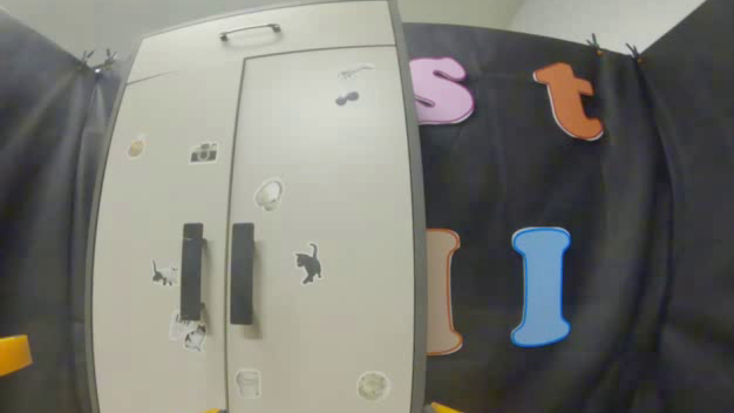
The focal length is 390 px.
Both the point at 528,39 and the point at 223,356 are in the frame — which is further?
the point at 528,39

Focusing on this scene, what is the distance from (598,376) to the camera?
2.467 ft

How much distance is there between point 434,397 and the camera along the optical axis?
29.93 inches

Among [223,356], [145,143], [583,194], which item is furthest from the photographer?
[583,194]

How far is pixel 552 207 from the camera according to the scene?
0.847 metres

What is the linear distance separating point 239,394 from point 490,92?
94.5 centimetres

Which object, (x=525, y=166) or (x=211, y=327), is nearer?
(x=211, y=327)

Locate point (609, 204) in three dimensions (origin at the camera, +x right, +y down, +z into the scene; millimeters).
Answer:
(635, -30, 840)

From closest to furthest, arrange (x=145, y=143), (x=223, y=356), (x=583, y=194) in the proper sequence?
(x=223, y=356) < (x=145, y=143) < (x=583, y=194)

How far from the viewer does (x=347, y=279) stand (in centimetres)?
46.9

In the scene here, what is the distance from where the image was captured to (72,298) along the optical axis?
77.9 centimetres

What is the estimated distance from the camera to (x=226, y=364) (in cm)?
44.1

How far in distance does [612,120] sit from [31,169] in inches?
62.85

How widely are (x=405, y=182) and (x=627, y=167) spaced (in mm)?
760

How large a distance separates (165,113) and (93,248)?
286mm

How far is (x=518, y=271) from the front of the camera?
81.7 centimetres

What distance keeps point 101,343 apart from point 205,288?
22.9cm

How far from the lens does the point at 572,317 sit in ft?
2.591

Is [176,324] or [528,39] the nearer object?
[176,324]

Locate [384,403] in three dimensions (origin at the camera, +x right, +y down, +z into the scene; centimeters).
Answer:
(2.9, 28.2, 42.0)

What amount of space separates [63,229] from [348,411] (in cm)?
94.9

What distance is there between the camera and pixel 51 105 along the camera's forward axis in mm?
769

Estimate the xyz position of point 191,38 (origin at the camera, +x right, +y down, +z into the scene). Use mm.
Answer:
(-324, -391, 615)
